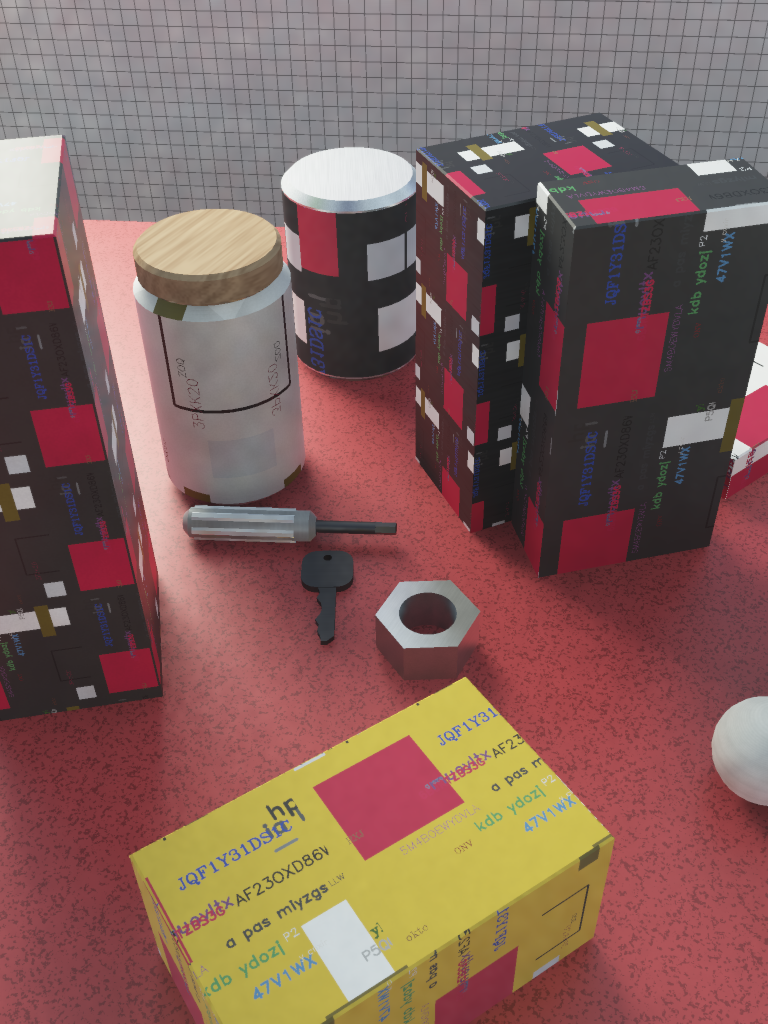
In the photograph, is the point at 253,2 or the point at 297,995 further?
the point at 253,2

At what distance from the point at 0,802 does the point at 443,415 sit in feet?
0.837

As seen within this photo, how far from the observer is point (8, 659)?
1.409 feet

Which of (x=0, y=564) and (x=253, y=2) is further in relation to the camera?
(x=253, y=2)

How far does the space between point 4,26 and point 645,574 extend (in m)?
0.730

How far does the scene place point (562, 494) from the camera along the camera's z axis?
47.7 centimetres

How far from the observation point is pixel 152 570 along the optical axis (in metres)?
0.488

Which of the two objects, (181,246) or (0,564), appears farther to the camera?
(181,246)

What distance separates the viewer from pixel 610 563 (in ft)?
1.685

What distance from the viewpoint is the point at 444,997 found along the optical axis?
33.2 cm

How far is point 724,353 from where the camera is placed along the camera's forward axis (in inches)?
17.60

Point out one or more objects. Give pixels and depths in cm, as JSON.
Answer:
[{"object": "box", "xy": [381, 878], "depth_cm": 32.7}]

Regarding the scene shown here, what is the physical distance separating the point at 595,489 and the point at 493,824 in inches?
7.27

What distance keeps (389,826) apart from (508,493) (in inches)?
8.68

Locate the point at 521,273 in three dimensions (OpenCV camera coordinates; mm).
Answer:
(56, -97, 447)

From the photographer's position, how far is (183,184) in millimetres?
985

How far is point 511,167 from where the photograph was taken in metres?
0.449

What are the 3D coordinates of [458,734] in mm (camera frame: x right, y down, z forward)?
(25, 74, 367)
